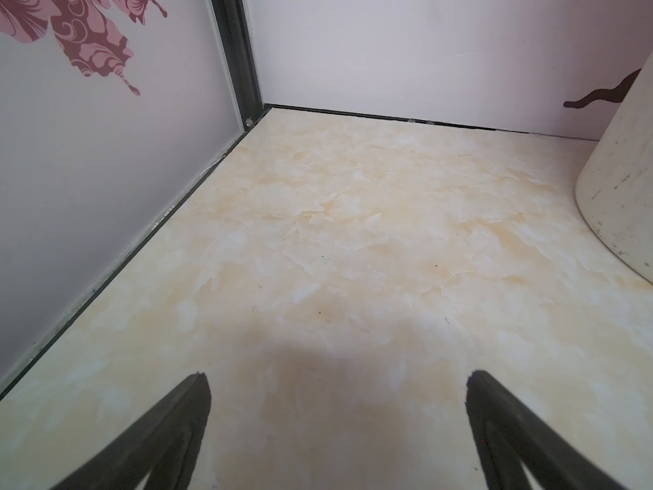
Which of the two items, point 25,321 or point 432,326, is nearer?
point 432,326

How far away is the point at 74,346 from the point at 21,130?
158mm

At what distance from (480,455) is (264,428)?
115mm

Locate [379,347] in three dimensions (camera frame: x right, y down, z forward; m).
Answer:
(0.036, 0.063, 0.183)

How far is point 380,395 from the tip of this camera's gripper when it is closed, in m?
0.08

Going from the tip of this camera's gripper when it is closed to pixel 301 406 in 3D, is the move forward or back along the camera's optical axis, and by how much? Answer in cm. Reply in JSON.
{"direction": "forward", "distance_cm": 6.8}

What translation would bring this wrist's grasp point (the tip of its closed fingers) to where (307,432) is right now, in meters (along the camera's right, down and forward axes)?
(-0.013, 0.050, 0.060)

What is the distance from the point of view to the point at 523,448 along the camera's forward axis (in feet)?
0.21

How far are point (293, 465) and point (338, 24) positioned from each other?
1.448 feet

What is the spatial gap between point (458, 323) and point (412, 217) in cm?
10.2

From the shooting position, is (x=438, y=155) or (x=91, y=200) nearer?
(x=91, y=200)

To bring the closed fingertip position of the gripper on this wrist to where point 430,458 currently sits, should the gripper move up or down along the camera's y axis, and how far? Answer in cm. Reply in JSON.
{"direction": "down", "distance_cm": 5.7}

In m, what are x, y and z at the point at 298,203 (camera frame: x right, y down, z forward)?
(-0.028, -0.041, 0.279)

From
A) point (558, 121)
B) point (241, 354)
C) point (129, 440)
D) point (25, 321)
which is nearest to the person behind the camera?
point (129, 440)

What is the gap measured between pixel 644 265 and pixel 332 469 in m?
0.26

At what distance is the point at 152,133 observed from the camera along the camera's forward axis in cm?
31.0

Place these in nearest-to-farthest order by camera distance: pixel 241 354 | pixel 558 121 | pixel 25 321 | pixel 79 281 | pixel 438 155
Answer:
pixel 241 354
pixel 25 321
pixel 79 281
pixel 438 155
pixel 558 121

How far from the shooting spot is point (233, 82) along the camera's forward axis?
41.8cm

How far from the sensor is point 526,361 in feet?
0.57

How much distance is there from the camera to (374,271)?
0.728 ft

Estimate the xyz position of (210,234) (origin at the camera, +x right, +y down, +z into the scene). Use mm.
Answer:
(-106, -10, 255)

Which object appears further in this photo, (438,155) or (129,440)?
(438,155)

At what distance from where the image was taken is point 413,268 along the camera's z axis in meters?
0.22

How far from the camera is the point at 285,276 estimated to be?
22.2 cm

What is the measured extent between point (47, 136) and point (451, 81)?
0.44 meters

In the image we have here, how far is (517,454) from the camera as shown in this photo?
68mm

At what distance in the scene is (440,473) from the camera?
14.2 centimetres
